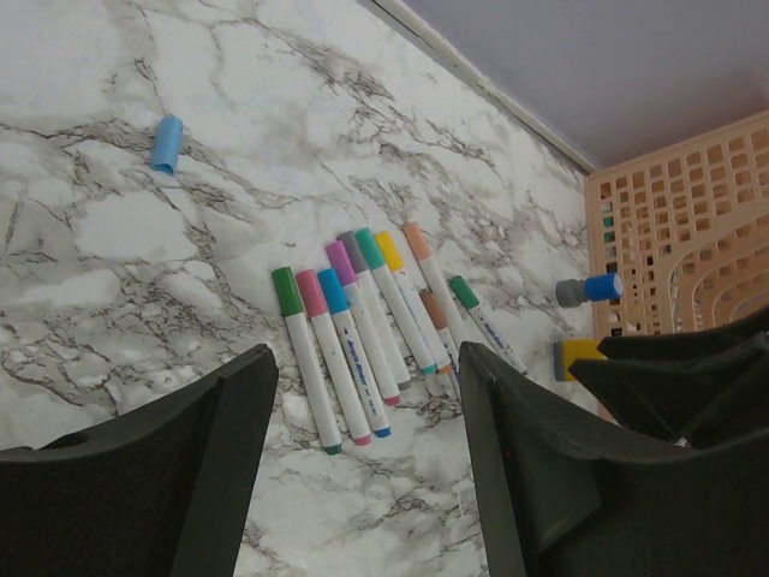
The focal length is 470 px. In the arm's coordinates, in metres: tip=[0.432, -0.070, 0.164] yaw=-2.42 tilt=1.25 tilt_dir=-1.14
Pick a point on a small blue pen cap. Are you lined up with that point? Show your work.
Small blue pen cap: pixel (170, 129)
Where the gripper would land if lowered straight down: (196, 384)
Offset right in the picture: about -0.034 m
Offset up in the picture: about 0.137 m
Picture right, in the arm's axes = (cos(yaw), sin(yaw)) = (cos(-2.42), sin(-2.42)) = (-0.751, -0.661)
Picture up, in the arm's axes = (-sin(yaw), cos(yaw)) = (0.661, -0.751)
Move = offset right * picture right + offset up * picture up = -0.034 * (-0.751, -0.661) + 0.137 * (0.661, -0.751) = (0.116, -0.080) m
Target = tip + move = (0.432, -0.070) + (0.116, -0.080) = (0.548, -0.150) m
Distance to move = sqrt(0.116^2 + (-0.080)^2) = 0.141 m
Lined up (within 0.02 m)? 0.141 >= 0.02, so no
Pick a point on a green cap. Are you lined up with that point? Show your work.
Green cap: pixel (284, 281)
Where the gripper would land if lowered straight down: (196, 384)
Offset right in the picture: about 0.044 m
Offset up in the picture: about 0.064 m
Picture right, in the arm's axes = (cos(yaw), sin(yaw)) = (cos(-2.42), sin(-2.42)) = (-0.751, -0.661)
Picture up, in the arm's axes = (-sin(yaw), cos(yaw)) = (0.661, -0.751)
Move = offset right * picture right + offset up * picture up = 0.044 * (-0.751, -0.661) + 0.064 * (0.661, -0.751) = (0.009, -0.077) m
Target = tip + move = (0.432, -0.070) + (0.009, -0.077) = (0.441, -0.147) m
Distance to move = sqrt(0.009^2 + (-0.077)^2) = 0.078 m
Lined up (within 0.02 m)? 0.078 >= 0.02, so no
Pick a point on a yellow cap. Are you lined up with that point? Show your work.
Yellow cap: pixel (386, 241)
Where the gripper would land if lowered straight down: (196, 384)
Offset right in the picture: about 0.125 m
Offset up in the picture: about 0.111 m
Picture right, in the arm's axes = (cos(yaw), sin(yaw)) = (cos(-2.42), sin(-2.42)) = (-0.751, -0.661)
Picture up, in the arm's axes = (-sin(yaw), cos(yaw)) = (0.661, -0.751)
Move = offset right * picture right + offset up * picture up = 0.125 * (-0.751, -0.661) + 0.111 * (0.661, -0.751) = (-0.021, -0.166) m
Target = tip + move = (0.432, -0.070) + (-0.021, -0.166) = (0.411, -0.236) m
Distance to move = sqrt((-0.021)^2 + (-0.166)^2) = 0.167 m
Lined up (within 0.02 m)? 0.167 >= 0.02, so no
